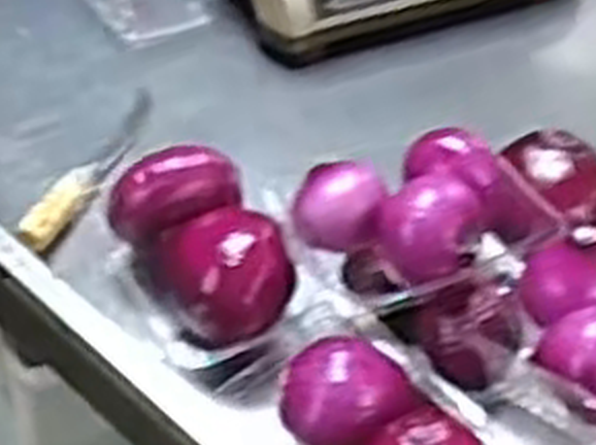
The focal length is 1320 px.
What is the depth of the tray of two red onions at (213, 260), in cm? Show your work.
Edge pixels: (135, 160), (268, 335)
Physical span ≈ 13.3 cm
Apparent span = √((268 - 135)² + (335 - 160)²) = 220 px
Depth = focal length × physical span / apparent span = 1320 × 13.3 / 220 = 79.8 cm
